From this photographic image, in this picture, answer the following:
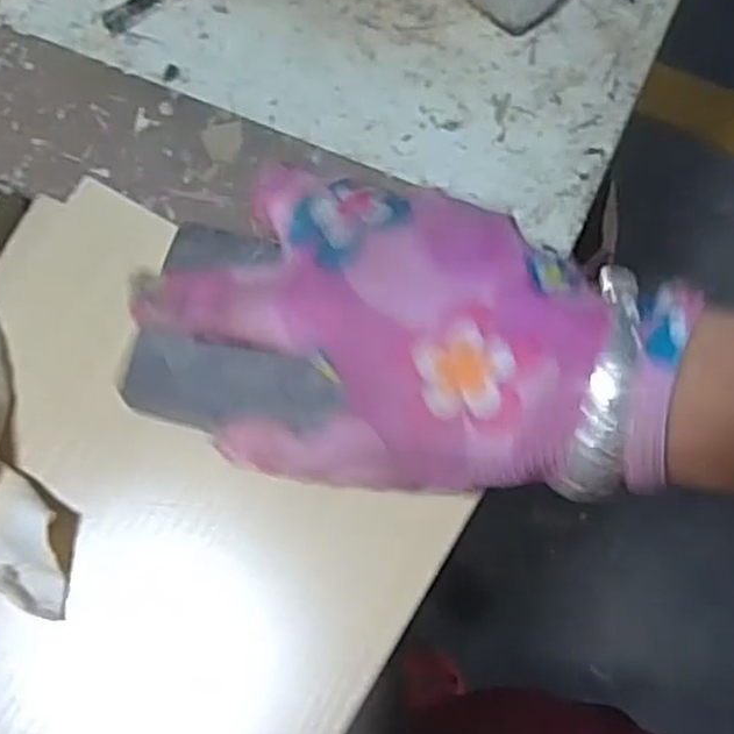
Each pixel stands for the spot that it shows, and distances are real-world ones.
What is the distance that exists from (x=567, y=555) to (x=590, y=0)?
2.934 ft

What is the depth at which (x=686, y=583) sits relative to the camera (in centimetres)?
127.1

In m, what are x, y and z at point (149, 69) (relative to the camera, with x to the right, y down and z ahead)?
(-0.131, -0.176, 0.504)

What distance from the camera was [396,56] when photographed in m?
0.51

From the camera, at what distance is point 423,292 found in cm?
24.1

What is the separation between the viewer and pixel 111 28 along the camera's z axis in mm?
515

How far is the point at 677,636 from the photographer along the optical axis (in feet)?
4.12

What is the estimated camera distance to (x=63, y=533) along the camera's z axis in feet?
0.94

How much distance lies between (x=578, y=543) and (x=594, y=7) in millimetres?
890

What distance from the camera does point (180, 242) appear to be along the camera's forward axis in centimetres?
30.0

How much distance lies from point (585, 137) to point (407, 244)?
0.927 feet

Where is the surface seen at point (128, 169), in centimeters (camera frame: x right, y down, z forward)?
(-13.6, -11.1, 47.4)

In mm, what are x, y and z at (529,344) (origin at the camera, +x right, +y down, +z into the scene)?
(43, -5, 231)

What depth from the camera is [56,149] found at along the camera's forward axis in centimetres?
47.6

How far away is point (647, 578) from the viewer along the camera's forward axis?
4.129 feet
